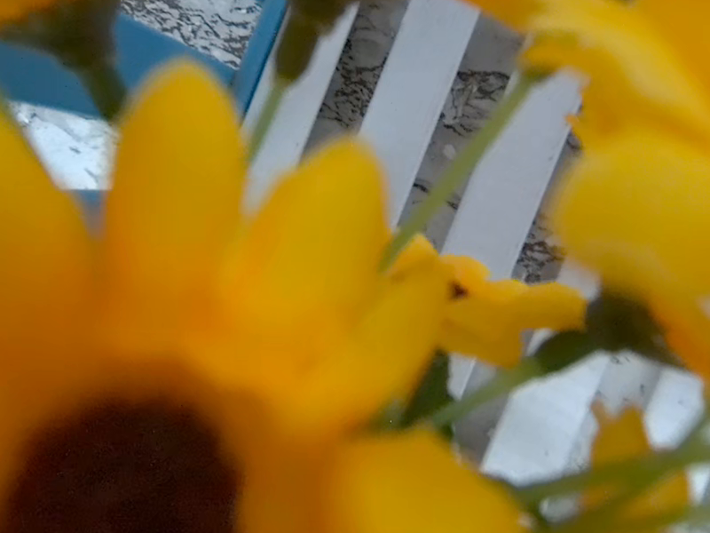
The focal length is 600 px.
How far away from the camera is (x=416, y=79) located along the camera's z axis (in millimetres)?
168

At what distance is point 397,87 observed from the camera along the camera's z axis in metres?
0.170

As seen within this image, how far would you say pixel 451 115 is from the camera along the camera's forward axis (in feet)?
0.546

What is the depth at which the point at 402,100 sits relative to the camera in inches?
6.69

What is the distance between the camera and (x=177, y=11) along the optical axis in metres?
0.188
